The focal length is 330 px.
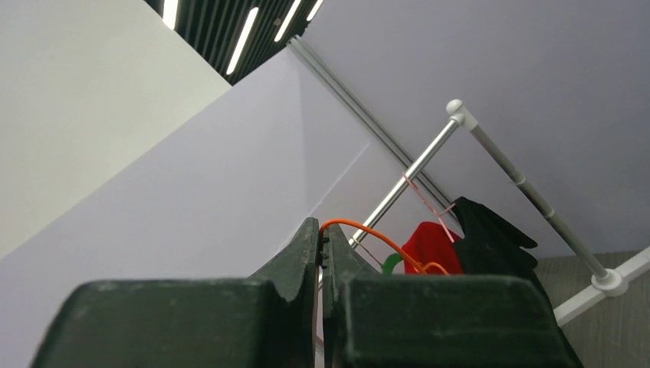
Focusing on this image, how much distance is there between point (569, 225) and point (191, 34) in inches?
122.75

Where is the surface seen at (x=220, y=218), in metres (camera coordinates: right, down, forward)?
(-0.230, 0.070, 0.729)

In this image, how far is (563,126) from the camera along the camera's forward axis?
2.294ft

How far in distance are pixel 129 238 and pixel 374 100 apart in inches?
27.47

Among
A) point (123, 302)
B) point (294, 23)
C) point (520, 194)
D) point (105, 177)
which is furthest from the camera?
point (294, 23)

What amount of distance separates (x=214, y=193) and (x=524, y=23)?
71.5 cm

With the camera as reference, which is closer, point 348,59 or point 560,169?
point 560,169

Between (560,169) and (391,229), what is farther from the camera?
(391,229)

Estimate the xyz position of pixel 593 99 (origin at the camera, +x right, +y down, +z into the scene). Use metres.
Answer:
(0.523, -0.169, 0.637)

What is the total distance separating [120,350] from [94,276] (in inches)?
28.09

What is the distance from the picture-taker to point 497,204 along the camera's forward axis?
3.065 ft

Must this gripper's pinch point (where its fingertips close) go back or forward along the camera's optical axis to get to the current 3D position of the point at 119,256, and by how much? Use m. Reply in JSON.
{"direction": "forward", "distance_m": 0.476}

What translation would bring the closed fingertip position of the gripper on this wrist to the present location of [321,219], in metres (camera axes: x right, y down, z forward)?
(-0.005, 0.067, 0.688)

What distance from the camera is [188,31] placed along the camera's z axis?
9.349ft

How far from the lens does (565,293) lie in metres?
0.80

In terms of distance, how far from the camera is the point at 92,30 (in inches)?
31.88

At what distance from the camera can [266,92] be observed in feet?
2.87

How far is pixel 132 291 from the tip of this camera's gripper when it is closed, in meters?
0.12

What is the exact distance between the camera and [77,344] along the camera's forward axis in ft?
0.10

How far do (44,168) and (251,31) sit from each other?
3.57 metres

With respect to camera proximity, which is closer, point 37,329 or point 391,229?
point 37,329

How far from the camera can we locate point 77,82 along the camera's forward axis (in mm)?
761

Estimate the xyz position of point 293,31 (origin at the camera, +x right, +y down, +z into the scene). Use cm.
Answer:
(-41.8, -210.0, 449.2)

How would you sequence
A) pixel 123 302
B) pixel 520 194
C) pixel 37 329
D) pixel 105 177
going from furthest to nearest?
1. pixel 520 194
2. pixel 105 177
3. pixel 37 329
4. pixel 123 302

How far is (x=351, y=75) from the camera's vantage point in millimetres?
935

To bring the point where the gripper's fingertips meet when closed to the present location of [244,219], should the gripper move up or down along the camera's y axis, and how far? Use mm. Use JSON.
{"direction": "down", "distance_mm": 58}

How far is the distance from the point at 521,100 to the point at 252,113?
624 mm
